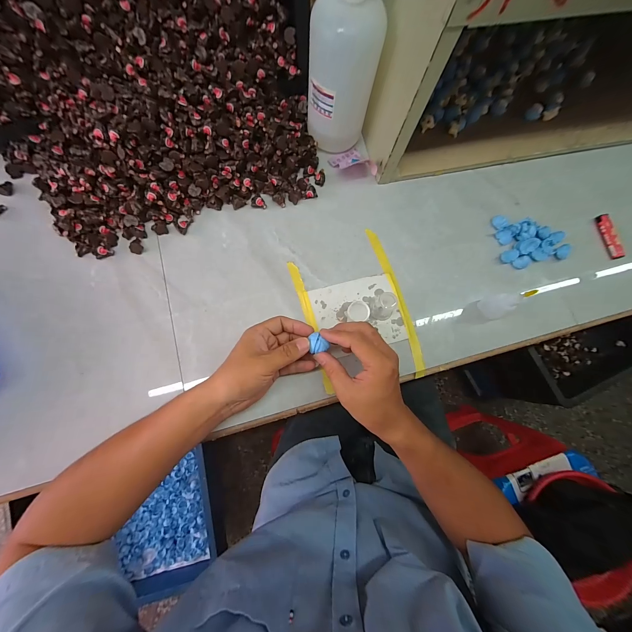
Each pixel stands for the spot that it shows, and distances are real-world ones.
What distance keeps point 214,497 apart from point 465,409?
972 millimetres

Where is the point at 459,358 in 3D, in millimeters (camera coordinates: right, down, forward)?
(212, 63, 394)

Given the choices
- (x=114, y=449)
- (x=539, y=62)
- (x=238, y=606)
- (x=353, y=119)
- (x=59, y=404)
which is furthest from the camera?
(x=539, y=62)

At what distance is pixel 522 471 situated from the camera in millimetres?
636

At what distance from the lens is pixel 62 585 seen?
0.23 meters

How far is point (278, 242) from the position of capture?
421 millimetres

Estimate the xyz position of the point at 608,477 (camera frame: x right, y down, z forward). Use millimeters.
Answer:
(1167, 645, 1060)

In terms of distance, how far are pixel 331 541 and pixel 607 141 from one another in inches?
31.10

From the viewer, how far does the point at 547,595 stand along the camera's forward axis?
0.27 m

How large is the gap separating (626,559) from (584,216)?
0.67m

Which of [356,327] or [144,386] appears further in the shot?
[144,386]

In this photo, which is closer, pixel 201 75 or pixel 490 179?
pixel 201 75

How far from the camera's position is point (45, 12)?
0.35 metres

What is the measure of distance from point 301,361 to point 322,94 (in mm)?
366

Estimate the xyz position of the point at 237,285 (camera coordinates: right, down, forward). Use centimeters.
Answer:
(-11.8, -4.5, 40.0)

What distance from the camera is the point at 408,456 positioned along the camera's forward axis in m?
0.33

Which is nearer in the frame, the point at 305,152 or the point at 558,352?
the point at 305,152

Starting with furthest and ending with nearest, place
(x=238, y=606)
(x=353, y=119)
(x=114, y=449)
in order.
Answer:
(x=353, y=119), (x=114, y=449), (x=238, y=606)

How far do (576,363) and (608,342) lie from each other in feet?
0.30

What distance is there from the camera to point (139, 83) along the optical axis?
1.185ft

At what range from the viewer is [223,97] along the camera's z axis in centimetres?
38.5

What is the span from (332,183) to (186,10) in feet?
0.96

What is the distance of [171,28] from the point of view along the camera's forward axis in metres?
0.37
